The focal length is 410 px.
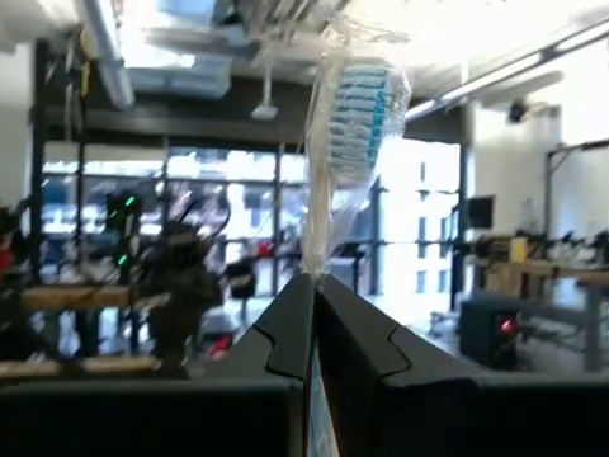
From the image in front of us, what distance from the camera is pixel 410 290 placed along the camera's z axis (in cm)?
511.5

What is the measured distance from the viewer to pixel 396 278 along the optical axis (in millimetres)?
5097

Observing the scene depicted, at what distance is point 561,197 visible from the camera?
3892 mm

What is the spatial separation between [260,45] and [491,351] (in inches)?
122.08

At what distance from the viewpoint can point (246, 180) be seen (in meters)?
4.541

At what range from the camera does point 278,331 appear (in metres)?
0.073

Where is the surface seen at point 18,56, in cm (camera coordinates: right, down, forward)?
(-231.3, -138.9, 316.9)

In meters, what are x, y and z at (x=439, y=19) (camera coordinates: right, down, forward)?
(1.141, -1.770, 3.542)

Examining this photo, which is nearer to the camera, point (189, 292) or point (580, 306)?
point (189, 292)

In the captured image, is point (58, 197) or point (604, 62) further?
point (604, 62)

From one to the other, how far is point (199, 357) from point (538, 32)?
414.6 centimetres

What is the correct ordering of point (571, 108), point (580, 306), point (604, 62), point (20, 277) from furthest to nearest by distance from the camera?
point (571, 108) → point (604, 62) → point (580, 306) → point (20, 277)

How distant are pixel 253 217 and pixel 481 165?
273.0cm

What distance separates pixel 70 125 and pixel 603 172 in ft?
15.287

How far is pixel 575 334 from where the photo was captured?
308.4 centimetres

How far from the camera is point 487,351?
10.454ft

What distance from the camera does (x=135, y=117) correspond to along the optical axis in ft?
13.469

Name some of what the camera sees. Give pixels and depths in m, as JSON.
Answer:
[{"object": "wrapped toothbrush", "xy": [349, 127], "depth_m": 0.111}]
